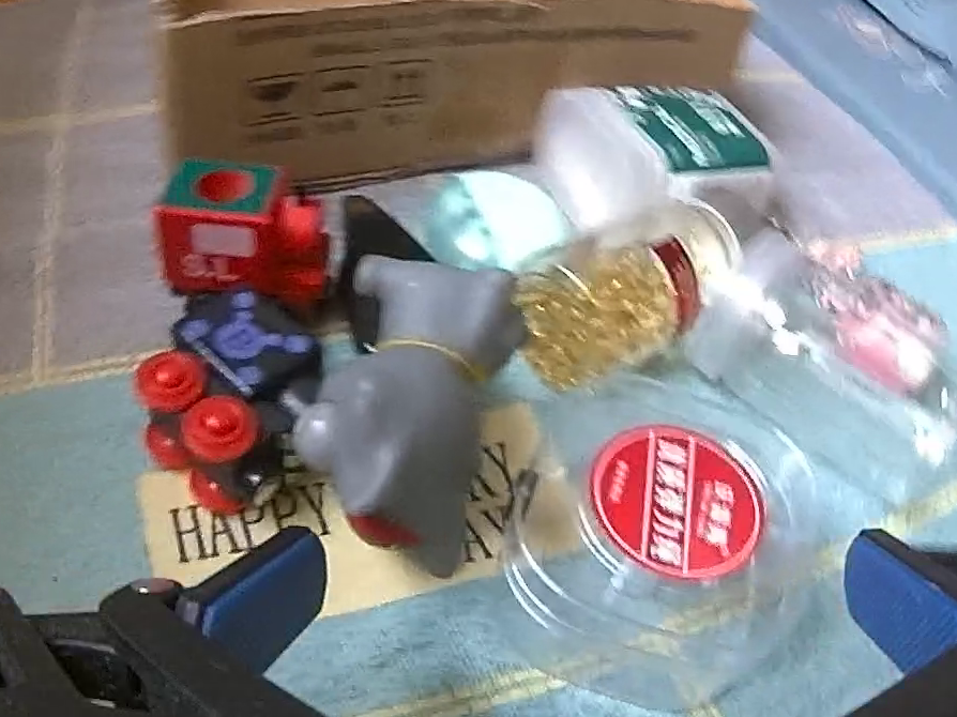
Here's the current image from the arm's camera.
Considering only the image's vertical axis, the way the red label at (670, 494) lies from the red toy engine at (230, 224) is down.
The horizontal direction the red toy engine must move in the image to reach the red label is right.
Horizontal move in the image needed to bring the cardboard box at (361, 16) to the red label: right.
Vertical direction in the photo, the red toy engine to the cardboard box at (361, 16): up.
